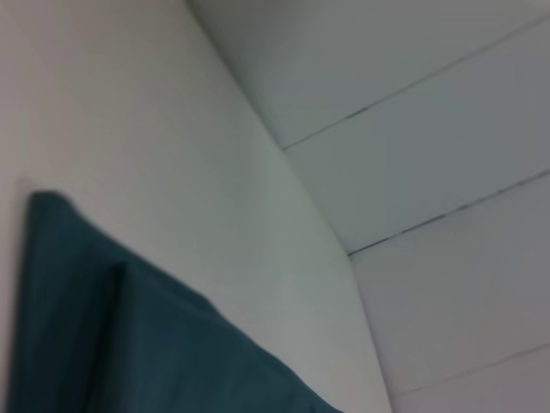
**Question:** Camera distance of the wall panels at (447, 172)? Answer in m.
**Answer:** Around 1.178m.

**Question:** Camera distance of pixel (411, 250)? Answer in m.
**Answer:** Around 1.256m.

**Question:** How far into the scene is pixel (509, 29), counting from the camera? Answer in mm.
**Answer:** Around 970mm.

